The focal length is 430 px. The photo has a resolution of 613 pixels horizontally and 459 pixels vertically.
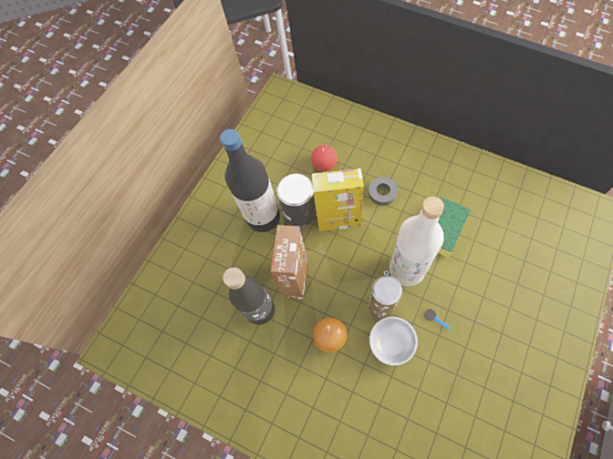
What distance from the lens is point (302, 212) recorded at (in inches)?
35.21

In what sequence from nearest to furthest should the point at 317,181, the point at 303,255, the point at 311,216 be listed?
1. the point at 317,181
2. the point at 303,255
3. the point at 311,216

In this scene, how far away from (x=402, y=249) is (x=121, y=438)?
1457 mm

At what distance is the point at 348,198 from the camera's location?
32.15 inches

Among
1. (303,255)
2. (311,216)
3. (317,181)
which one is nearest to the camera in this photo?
(317,181)

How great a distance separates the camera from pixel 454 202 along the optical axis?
0.913 metres

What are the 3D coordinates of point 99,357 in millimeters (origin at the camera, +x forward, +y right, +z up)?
(885, -402, -251)

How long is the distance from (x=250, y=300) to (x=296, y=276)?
94 mm

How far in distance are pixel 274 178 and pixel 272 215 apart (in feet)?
0.435

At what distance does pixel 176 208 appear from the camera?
1.209 m

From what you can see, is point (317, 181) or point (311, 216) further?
point (311, 216)

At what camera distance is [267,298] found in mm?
810

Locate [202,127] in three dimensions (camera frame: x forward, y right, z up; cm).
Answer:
(116.3, -27.2, 27.0)

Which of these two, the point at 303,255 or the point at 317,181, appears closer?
the point at 317,181

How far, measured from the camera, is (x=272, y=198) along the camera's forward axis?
2.876 ft

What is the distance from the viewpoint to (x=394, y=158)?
39.76 inches

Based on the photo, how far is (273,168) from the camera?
102.5cm

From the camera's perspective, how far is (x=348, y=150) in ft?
3.373

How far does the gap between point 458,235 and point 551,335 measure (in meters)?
0.268

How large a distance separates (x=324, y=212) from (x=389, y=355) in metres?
0.308

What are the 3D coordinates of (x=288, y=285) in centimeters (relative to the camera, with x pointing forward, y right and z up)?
(81.0, -3.2, -10.4)

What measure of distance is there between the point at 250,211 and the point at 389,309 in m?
0.331
